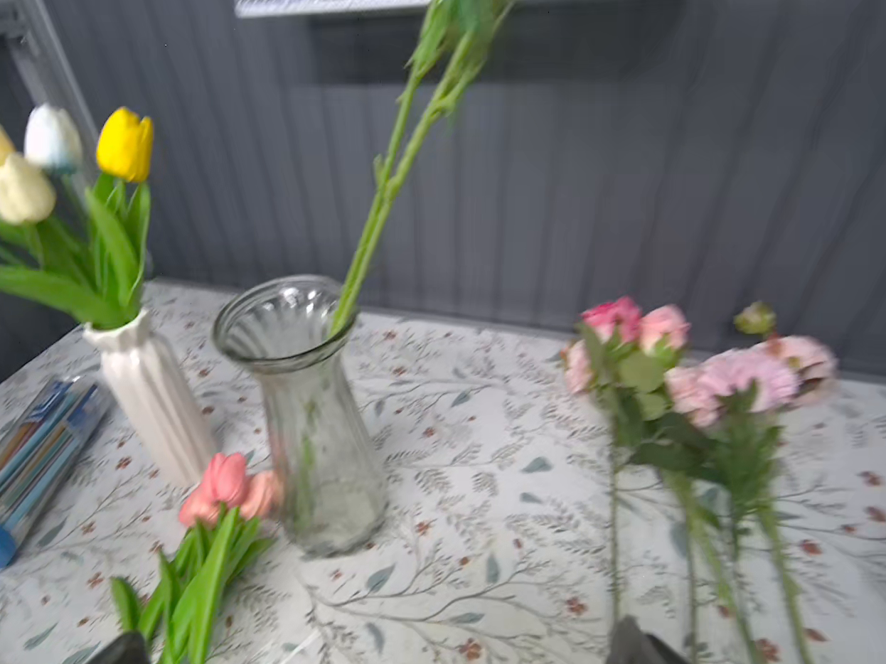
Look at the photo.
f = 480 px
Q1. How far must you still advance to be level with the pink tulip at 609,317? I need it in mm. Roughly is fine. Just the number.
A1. 386

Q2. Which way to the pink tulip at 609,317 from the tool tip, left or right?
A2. right

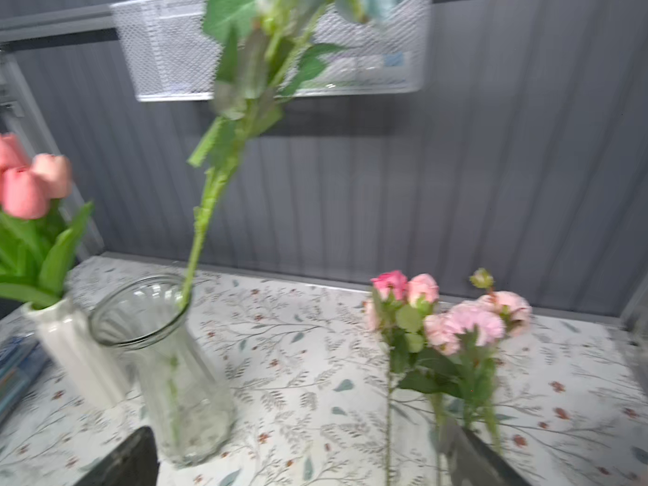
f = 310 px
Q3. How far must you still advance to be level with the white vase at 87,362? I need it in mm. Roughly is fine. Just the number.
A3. 254

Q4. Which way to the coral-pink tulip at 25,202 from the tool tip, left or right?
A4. left

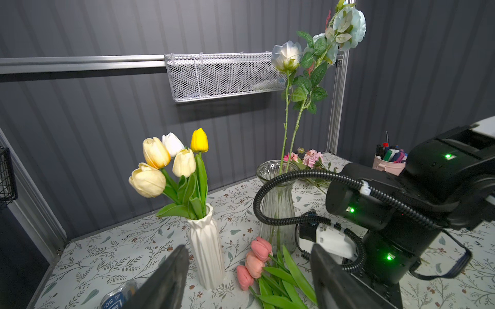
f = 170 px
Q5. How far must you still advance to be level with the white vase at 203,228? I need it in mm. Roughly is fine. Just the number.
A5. 173

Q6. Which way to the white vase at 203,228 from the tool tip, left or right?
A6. left

